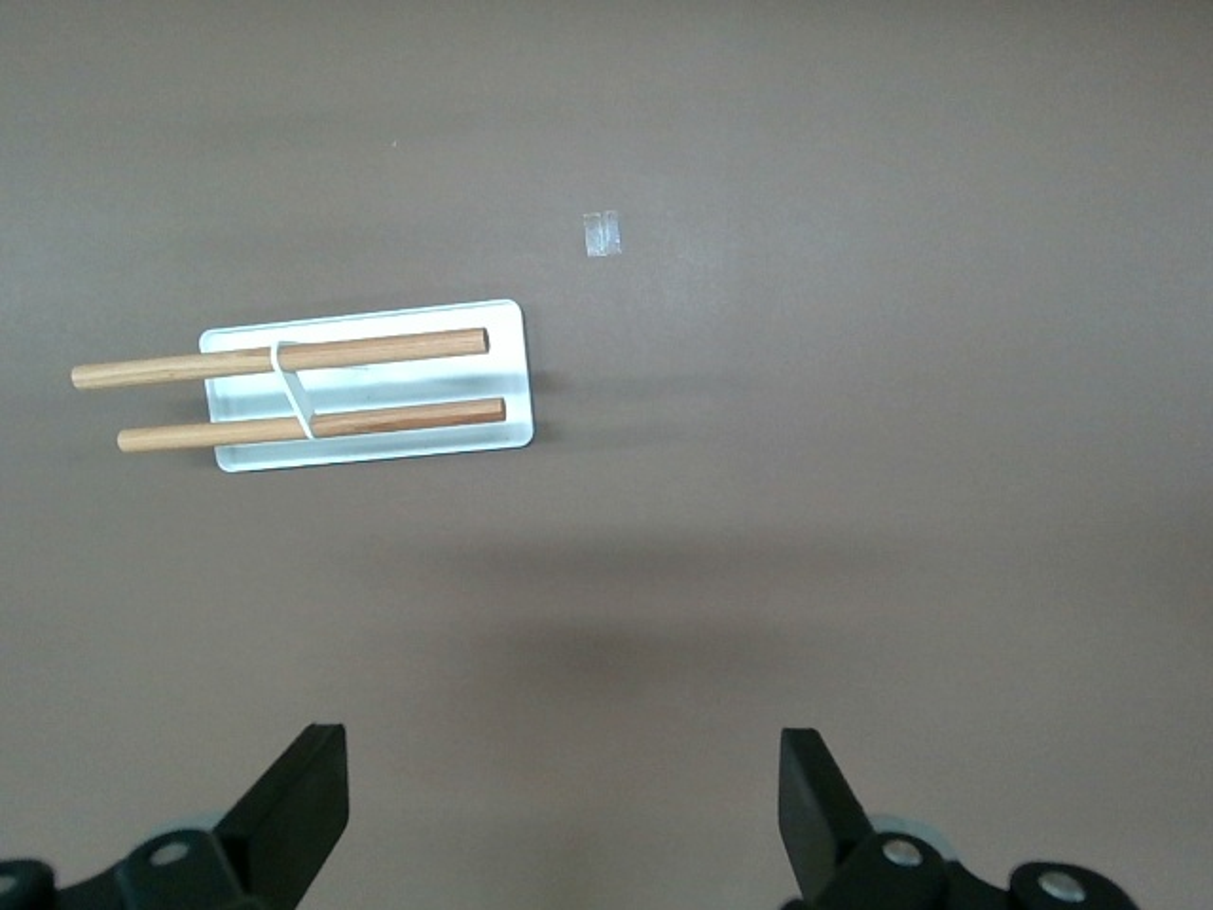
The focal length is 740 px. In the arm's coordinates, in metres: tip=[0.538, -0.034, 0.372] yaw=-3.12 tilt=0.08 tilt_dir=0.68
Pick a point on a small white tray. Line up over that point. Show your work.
Small white tray: pixel (495, 374)
Going straight down, the gripper lands at: (631, 476)
Error right in the image ≈ -0.097 m
Error up in the image ≈ 0.076 m
Image right, in the arm's axes = (cos(yaw), sin(yaw)) = (cos(-3.12), sin(-3.12)) = (-1.000, -0.022)
Image up, in the arm's axes = (-sin(yaw), cos(yaw)) = (0.022, -1.000)
Move = error right · image right + error up · image up = -0.097 · (-1.000, -0.022) + 0.076 · (0.022, -1.000) = (0.099, -0.074) m
Goal = tip + move = (0.538, -0.034) + (0.099, -0.074) = (0.637, -0.108) m
Length of the move = √(0.099² + (-0.074)²) = 0.124 m
Lined up before the move (within 0.02 m)? 0.124 ≥ 0.02, so no
